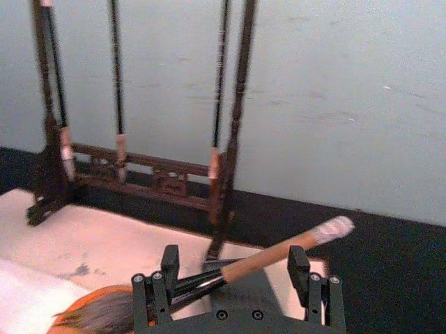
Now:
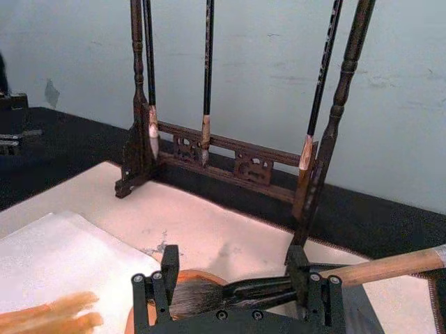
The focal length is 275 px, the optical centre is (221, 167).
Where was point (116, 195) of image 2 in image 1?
[28, 223]
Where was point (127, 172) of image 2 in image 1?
[40, 199]
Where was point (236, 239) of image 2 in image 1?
[159, 251]
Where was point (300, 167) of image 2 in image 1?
[211, 176]
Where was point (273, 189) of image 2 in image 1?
[190, 199]
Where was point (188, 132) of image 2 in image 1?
[104, 152]
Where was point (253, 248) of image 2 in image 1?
hidden
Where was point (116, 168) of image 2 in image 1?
[26, 196]
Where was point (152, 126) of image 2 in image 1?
[65, 148]
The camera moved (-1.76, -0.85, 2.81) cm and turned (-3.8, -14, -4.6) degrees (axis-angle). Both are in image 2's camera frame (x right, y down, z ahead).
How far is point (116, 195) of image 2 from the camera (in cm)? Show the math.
In image 1: (28, 223)
Lens distortion: small
Without the rotation = (28, 223) rotated by (3.8, 14, 4.6) degrees = (114, 187)
Parallax in y = 187 - 195 = -8 px, too small to triangulate
Depth by eye ~ 39.8 cm
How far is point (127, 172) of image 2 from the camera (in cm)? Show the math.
In image 1: (40, 199)
Lens distortion: small
Without the rotation = (40, 199) rotated by (3.8, 14, 4.6) degrees = (124, 168)
Parallax in y = 168 - 172 = -4 px, too small to triangulate
Depth by eye ~ 40.2 cm
